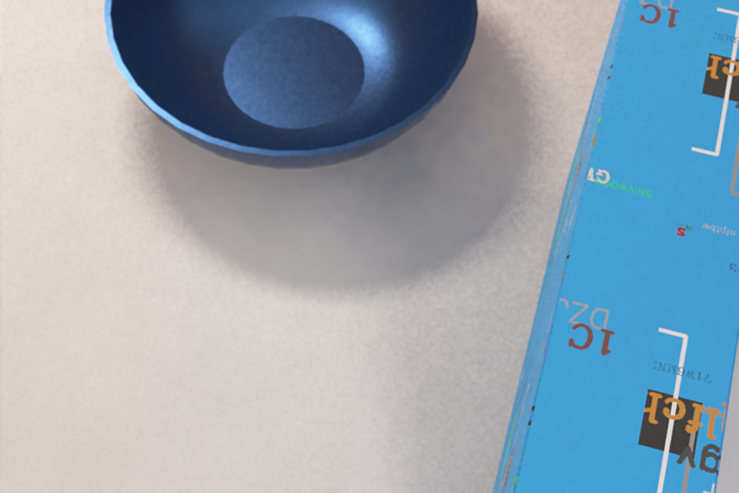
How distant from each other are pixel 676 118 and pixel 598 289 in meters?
0.075

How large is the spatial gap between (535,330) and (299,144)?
0.176 meters

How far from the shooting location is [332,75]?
694 mm

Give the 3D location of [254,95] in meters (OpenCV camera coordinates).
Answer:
(-0.060, -0.079, 0.686)

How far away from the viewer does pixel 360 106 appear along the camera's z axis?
68.3 centimetres

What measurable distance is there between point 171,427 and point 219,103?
17.8 cm

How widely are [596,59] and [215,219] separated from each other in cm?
22.6

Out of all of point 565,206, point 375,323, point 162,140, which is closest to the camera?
point 565,206

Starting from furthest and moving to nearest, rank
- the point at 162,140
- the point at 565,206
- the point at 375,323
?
the point at 162,140 > the point at 375,323 > the point at 565,206

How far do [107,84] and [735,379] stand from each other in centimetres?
35.3

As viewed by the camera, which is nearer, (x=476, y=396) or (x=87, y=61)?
(x=476, y=396)

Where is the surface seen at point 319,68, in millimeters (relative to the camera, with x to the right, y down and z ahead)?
(-26, -94, 696)

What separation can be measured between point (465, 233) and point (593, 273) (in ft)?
0.768

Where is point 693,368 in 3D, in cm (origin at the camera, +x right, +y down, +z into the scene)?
(10.0, 3.8, 40.4)

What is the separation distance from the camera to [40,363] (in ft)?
1.999

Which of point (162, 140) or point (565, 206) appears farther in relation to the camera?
point (162, 140)

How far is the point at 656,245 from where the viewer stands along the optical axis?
1.396ft

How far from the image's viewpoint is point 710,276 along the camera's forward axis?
16.54 inches

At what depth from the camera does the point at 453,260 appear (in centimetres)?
64.4

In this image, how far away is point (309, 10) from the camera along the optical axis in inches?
28.13

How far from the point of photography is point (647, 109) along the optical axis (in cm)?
45.3

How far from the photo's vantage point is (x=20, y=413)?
0.597 meters
